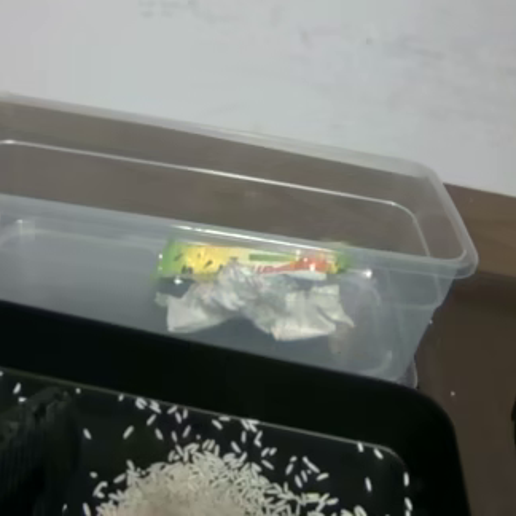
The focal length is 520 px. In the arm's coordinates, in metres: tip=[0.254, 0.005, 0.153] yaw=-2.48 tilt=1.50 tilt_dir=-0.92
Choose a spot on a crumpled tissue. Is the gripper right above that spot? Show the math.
Crumpled tissue: at (257, 308)
Where the gripper would land: below the picture
Error right in the picture: about 0.001 m
Error up in the picture: about 0.163 m
Picture right, in the arm's axes = (cos(yaw), sin(yaw)) = (cos(-2.48), sin(-2.48)) = (-0.789, -0.614)
Picture up, in the arm's axes = (-sin(yaw), cos(yaw)) = (0.614, -0.789)
Move = error right * picture right + error up * picture up = 0.001 * (-0.789, -0.614) + 0.163 * (0.614, -0.789) = (0.099, -0.129) m
Goal = tip + move = (0.254, 0.005) + (0.099, -0.129) = (0.353, -0.124) m
Distance to move = sqrt(0.099^2 + (-0.129)^2) = 0.163 m
Lined up (within 0.02 m)? 0.163 >= 0.02, so no
